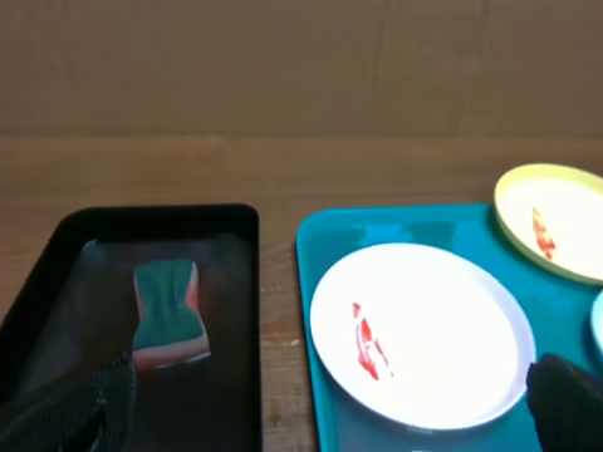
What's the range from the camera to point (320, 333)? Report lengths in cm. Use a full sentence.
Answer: The depth of point (320, 333) is 33.5 centimetres.
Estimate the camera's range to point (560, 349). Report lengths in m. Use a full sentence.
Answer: The distance from the camera to point (560, 349) is 0.338 metres.
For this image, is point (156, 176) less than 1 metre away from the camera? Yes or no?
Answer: yes
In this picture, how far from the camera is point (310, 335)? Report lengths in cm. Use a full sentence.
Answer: From the lens, point (310, 335) is about 33.5 centimetres away.
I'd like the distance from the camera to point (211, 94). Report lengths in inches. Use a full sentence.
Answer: From the lens, point (211, 94) is about 23.6 inches away.
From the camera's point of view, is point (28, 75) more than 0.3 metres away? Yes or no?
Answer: yes
